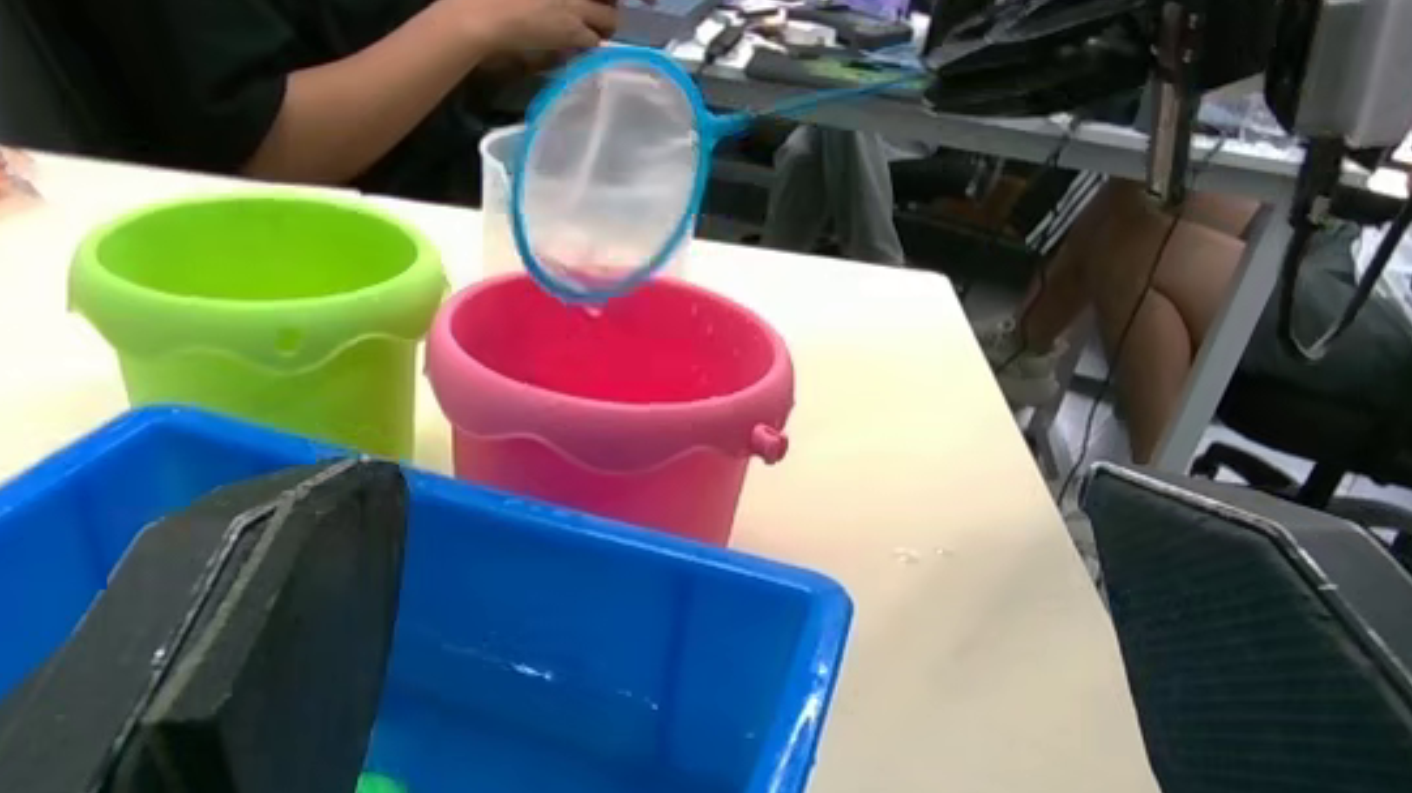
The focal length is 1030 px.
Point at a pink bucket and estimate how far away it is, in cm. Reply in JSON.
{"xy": [630, 410], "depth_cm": 27.6}
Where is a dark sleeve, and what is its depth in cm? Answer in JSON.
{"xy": [178, 1], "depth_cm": 78.6}
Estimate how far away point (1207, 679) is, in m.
0.08
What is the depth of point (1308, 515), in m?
0.08
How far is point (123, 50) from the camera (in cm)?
79.2
